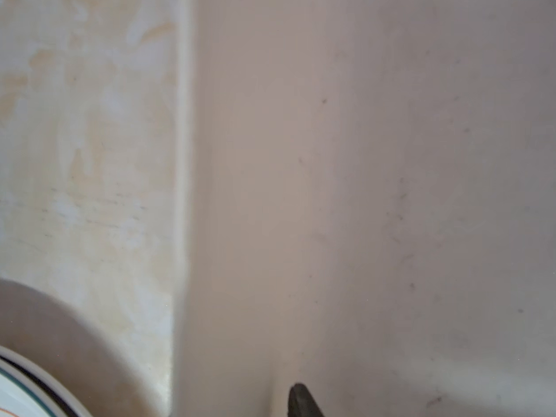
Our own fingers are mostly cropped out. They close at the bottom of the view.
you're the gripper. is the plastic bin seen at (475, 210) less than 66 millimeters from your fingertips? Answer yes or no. no
